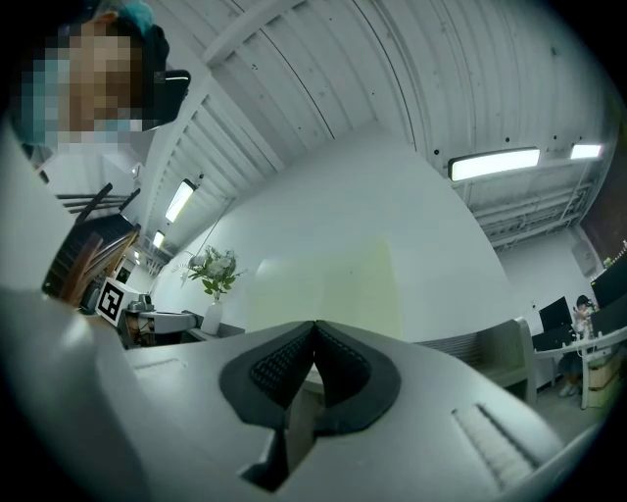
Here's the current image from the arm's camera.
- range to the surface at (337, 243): 44.1 centimeters.
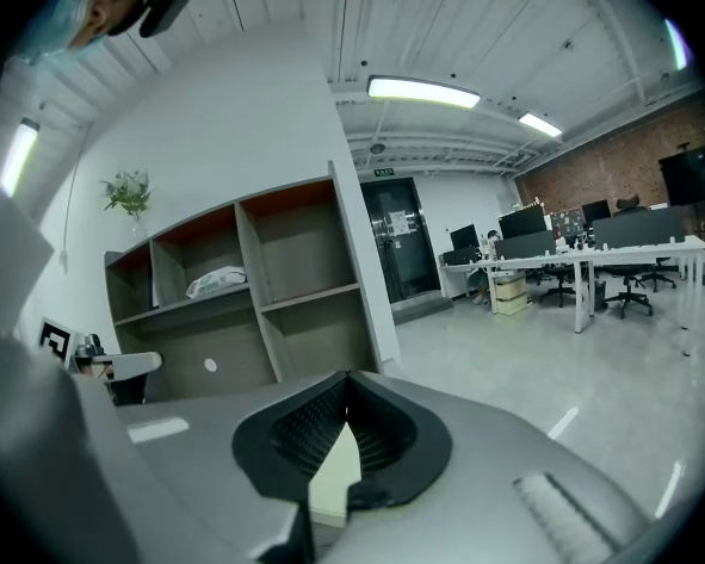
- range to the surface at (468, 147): 240.7 centimeters.
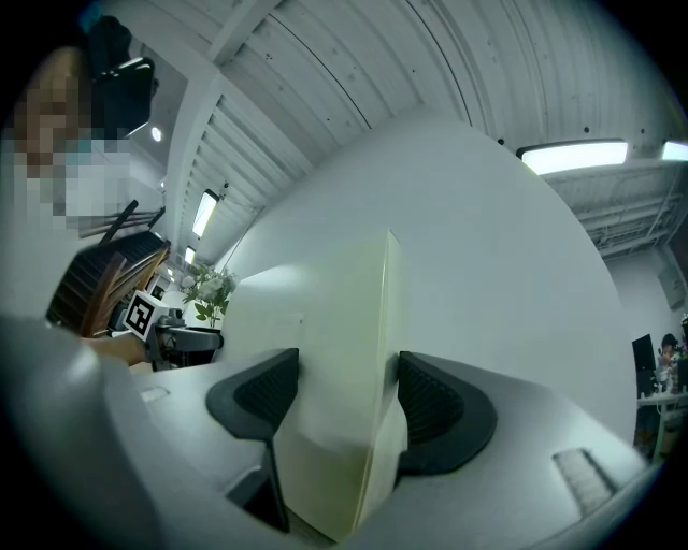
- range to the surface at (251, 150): 128.7 centimeters.
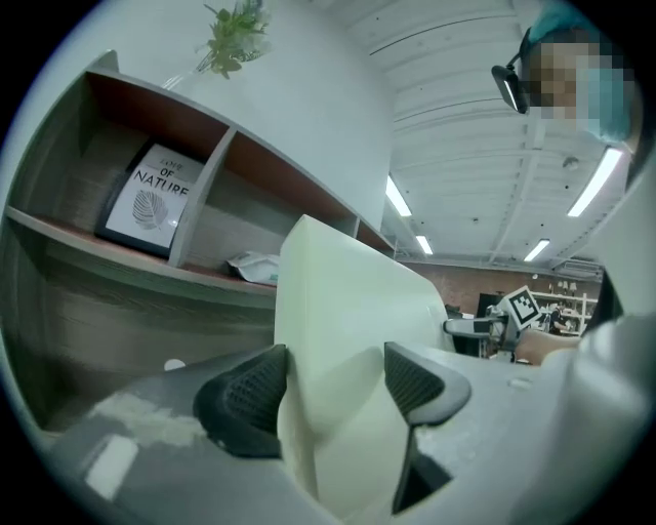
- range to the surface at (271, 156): 21.2 centimeters.
